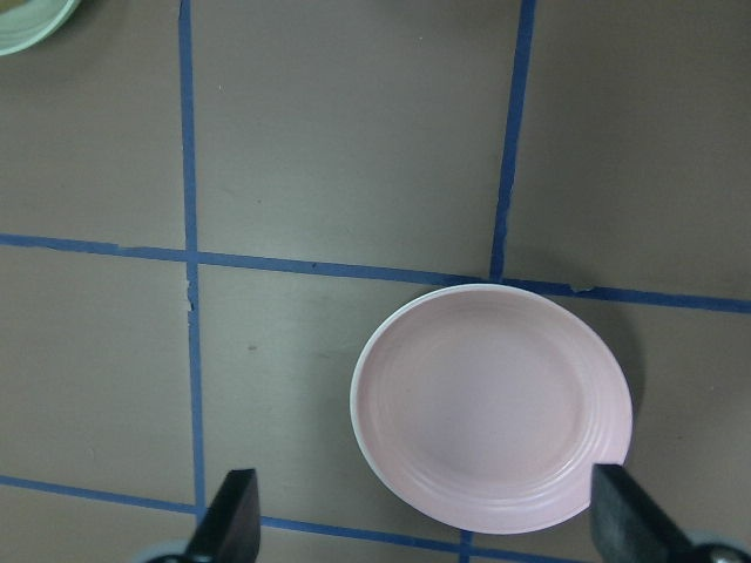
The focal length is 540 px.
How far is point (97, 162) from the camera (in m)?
0.439
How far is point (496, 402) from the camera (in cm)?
43.3
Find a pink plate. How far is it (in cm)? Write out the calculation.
Position in the image: (488, 398)
Edge pixels: (413, 506), (565, 310)
Size in the image = √((565 - 413)² + (506 - 310)²) = 248 px
Physical size ≈ 19.9 cm
Depth = focal length × physical size / size in the image = 540 × 19.9 / 248 = 43.3 cm
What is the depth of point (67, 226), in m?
0.456
